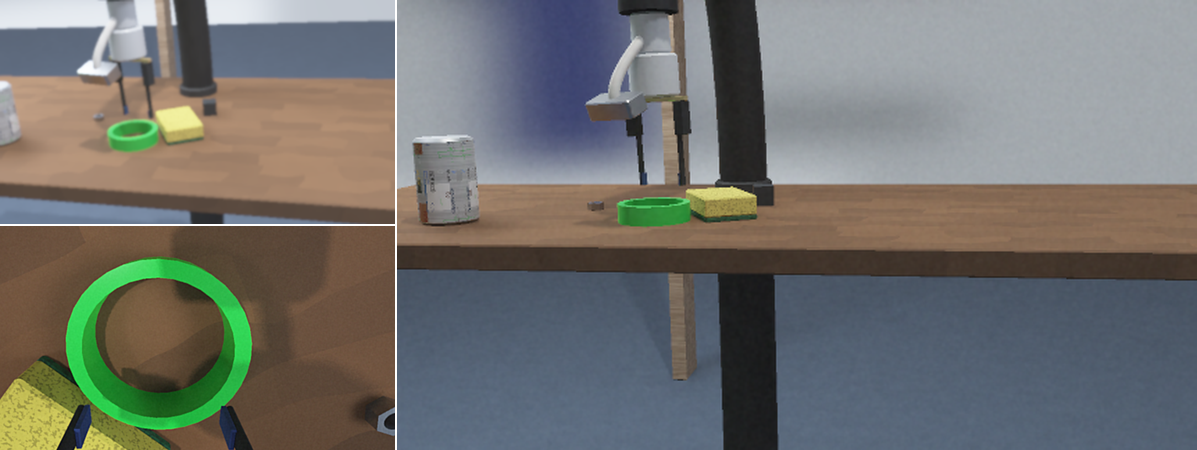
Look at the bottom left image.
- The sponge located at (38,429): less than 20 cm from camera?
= yes
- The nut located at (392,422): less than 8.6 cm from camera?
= no
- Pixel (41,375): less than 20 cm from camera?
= yes
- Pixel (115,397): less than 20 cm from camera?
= yes
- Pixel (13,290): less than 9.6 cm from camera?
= no
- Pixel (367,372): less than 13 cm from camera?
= no
